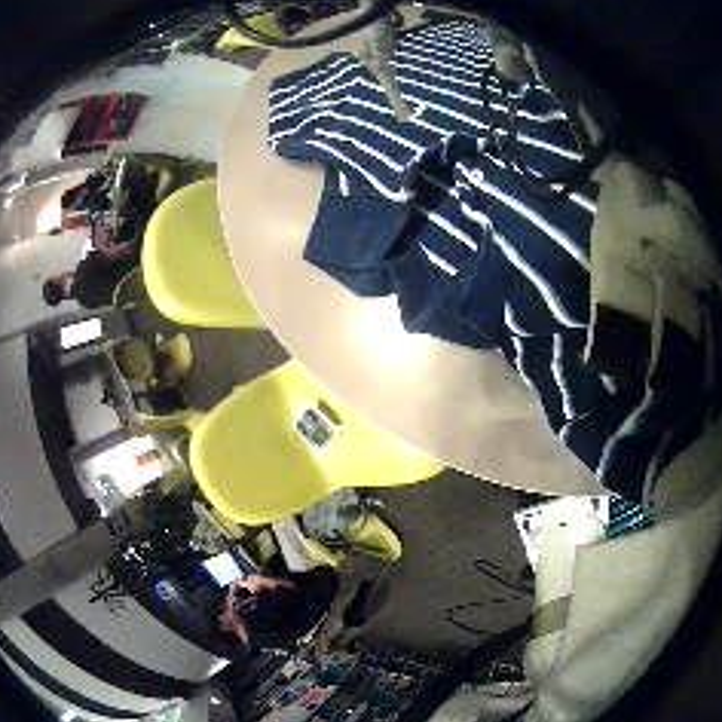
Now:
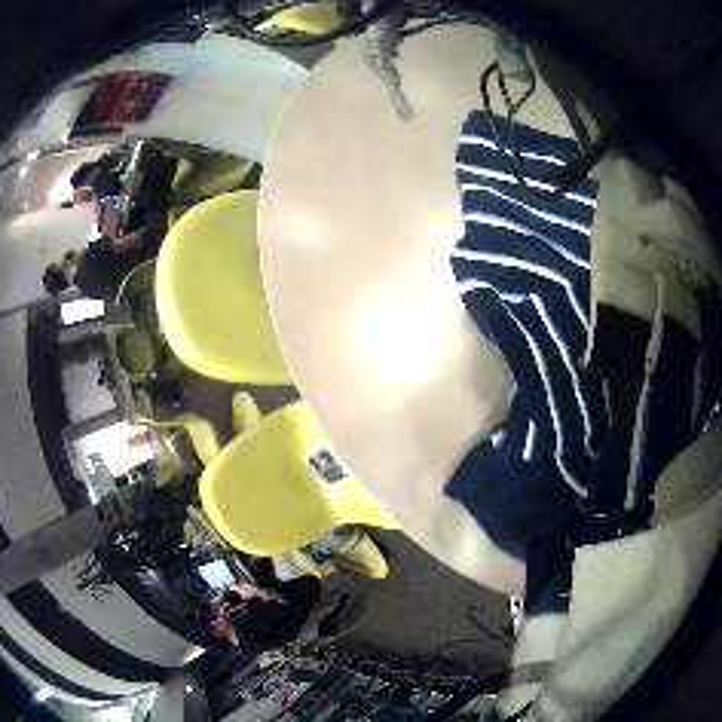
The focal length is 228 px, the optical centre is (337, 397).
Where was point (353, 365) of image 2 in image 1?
[286, 255]
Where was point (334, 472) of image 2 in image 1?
[323, 432]
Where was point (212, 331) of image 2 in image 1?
[189, 285]
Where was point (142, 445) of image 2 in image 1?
[151, 461]
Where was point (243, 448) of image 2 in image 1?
[229, 409]
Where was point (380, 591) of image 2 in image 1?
[398, 572]
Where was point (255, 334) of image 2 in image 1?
[226, 285]
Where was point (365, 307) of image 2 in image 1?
[289, 209]
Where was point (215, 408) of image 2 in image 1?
hidden
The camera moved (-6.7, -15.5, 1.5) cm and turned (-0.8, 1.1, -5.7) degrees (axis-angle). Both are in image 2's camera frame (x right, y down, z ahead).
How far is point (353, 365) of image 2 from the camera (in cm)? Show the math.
Same point in image 1: (286, 255)
Lens distortion: too large to triangulate
Estimated depth ~ 23.8 cm
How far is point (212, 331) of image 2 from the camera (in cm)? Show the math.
Same point in image 1: (189, 285)
Lens distortion: too large to triangulate
Estimated depth ~ 38.1 cm
